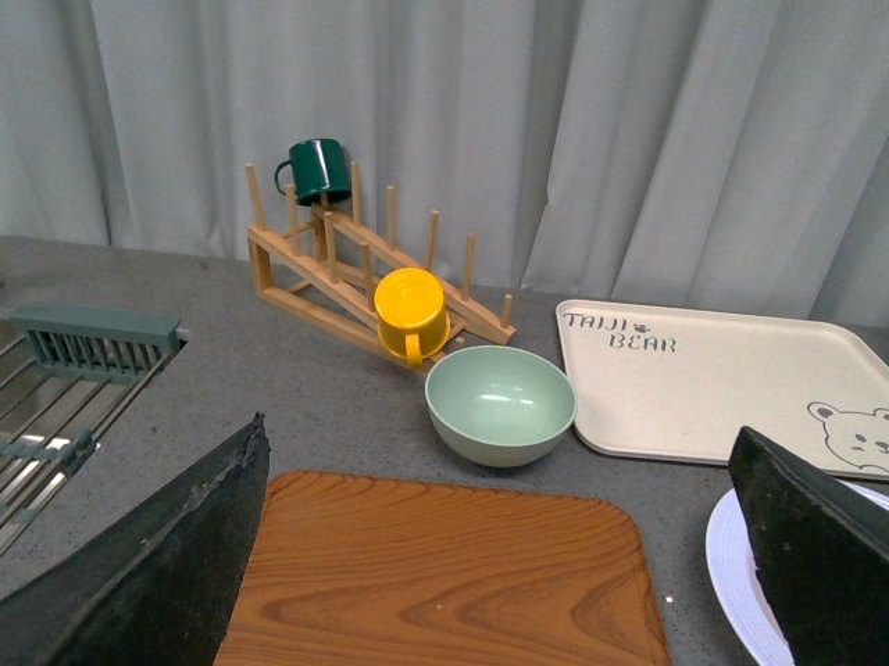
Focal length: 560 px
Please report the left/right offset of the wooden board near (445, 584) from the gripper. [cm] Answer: 0.9 centimeters left
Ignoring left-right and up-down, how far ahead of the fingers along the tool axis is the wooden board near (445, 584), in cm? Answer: 16.9 centimeters
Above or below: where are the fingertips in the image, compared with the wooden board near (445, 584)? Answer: above
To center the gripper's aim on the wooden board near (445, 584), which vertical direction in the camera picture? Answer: down
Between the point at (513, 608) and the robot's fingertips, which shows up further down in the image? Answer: the point at (513, 608)
